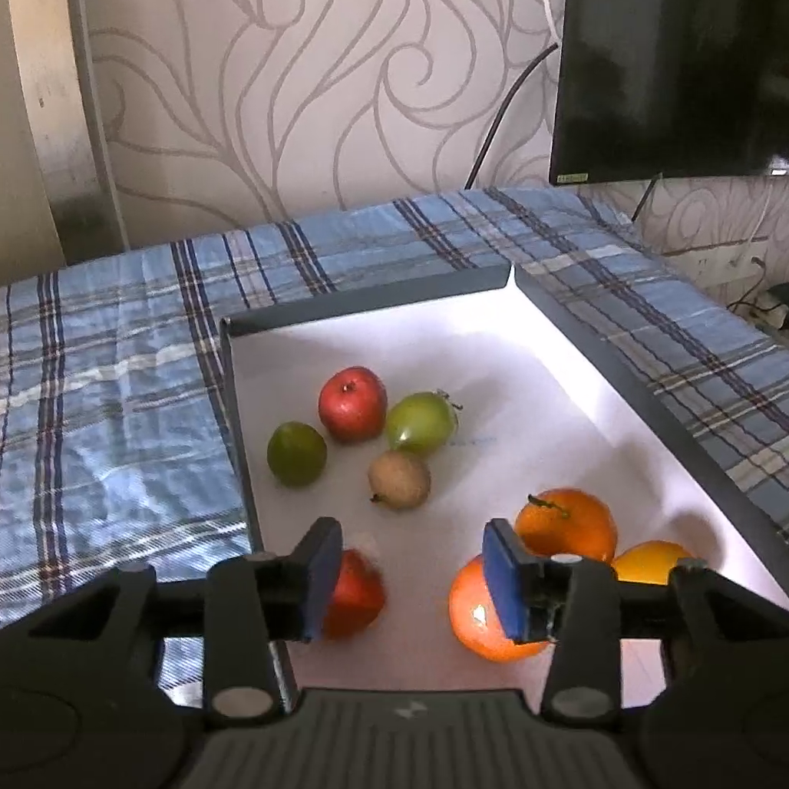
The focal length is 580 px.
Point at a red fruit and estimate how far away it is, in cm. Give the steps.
Location: (352, 406)
Edge pixels: (352, 368), (352, 442)
Apparent size = 442 - 368 = 74 px
Real size ≈ 3.4 cm
Distance from the camera = focal length · real size / apparent size = 580 · 3.4 / 74 = 26.6 cm
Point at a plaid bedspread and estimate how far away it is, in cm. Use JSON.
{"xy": [28, 437], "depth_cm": 27.5}
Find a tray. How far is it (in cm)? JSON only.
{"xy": [557, 410], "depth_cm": 29.0}
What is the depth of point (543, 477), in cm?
25.7
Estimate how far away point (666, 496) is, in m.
0.23
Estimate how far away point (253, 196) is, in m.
0.55
